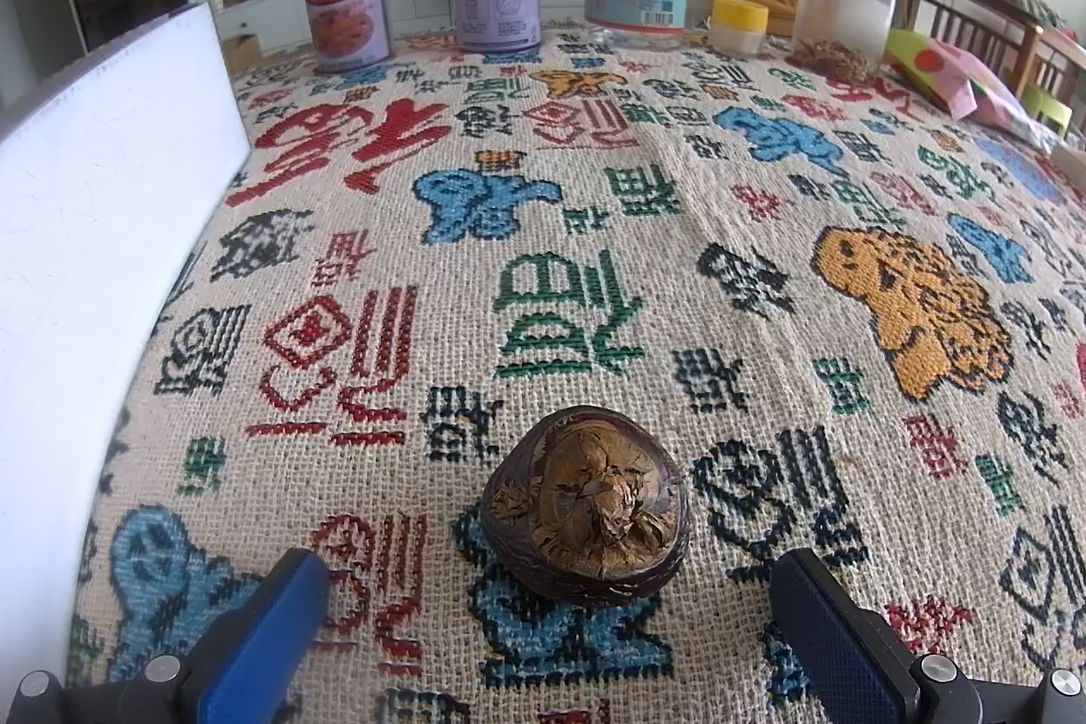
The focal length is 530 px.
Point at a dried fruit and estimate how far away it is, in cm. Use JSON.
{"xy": [585, 504], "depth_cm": 9.4}
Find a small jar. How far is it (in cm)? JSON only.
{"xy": [740, 27], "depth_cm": 32.1}
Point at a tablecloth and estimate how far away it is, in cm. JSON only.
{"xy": [640, 283], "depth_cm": 16.8}
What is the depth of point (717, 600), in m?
0.108
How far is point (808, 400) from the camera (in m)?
0.138
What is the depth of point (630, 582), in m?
0.094
